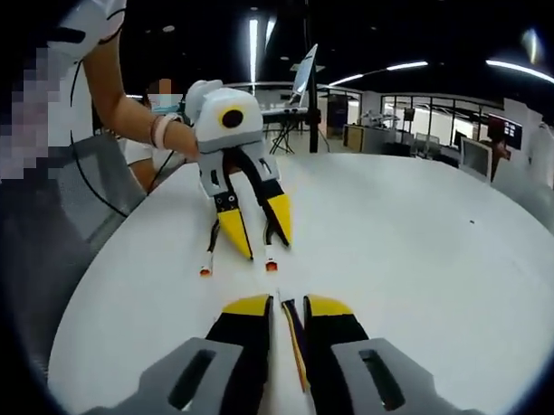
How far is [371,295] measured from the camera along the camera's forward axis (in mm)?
129

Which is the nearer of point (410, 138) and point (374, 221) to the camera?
point (374, 221)

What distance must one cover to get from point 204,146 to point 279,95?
19.968 feet

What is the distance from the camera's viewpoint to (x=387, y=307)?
11.5 centimetres

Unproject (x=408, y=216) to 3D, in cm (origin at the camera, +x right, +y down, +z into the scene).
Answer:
(19.7, 1.2, 23.7)

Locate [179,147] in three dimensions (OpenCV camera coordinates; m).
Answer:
(-0.137, -0.084, 0.234)

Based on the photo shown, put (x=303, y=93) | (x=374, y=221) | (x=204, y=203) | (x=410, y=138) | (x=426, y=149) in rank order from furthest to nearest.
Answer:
(x=410, y=138)
(x=426, y=149)
(x=303, y=93)
(x=204, y=203)
(x=374, y=221)

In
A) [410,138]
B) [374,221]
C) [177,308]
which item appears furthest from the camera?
[410,138]

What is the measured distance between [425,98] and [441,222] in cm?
653.8

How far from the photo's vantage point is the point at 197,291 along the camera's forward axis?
139mm

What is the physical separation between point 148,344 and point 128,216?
0.276 metres

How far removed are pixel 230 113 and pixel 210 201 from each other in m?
0.166

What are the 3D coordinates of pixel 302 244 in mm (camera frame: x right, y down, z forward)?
(27, 39, 195)

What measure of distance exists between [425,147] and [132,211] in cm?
554.4

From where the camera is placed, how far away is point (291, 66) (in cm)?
427.1

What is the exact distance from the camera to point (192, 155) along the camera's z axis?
23.1 centimetres

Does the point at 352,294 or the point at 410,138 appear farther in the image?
the point at 410,138

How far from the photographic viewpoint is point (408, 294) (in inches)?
4.78

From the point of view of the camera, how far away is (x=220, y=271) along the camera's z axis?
0.161 m

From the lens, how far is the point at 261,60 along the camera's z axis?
3.870 metres

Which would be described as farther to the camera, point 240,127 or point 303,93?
point 303,93

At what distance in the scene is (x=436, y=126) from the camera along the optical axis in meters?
3.634

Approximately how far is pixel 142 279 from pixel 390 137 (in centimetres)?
553.2
